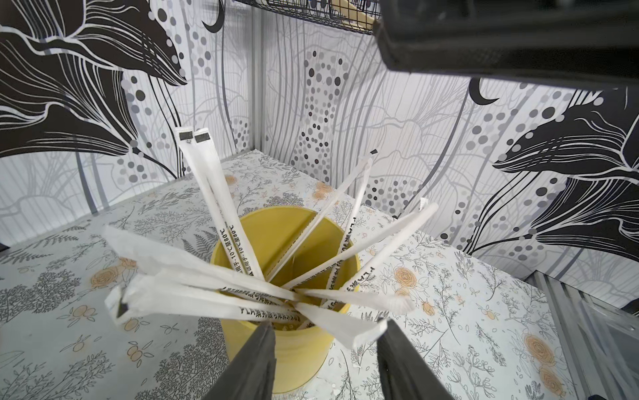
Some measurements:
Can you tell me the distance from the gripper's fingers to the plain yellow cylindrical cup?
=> 5.4 in
